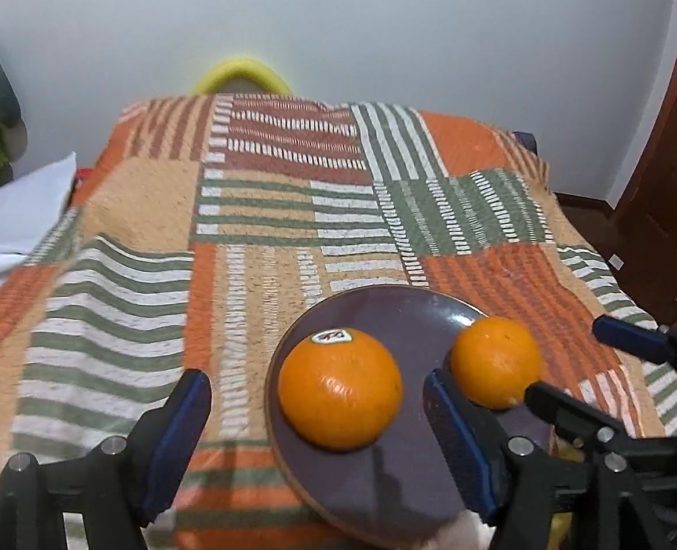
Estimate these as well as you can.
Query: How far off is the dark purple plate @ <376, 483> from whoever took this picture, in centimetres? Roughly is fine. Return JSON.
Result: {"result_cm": 17}
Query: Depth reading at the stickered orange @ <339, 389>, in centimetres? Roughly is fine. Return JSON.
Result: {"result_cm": 17}
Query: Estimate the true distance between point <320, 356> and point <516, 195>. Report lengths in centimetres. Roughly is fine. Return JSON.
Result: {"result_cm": 36}
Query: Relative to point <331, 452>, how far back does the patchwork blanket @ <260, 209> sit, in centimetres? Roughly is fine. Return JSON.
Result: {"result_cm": 16}
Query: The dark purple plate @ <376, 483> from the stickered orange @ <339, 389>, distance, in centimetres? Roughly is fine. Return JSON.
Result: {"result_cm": 7}
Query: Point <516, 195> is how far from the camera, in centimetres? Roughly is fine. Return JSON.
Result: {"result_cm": 40}
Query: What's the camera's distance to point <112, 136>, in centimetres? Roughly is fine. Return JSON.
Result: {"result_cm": 43}
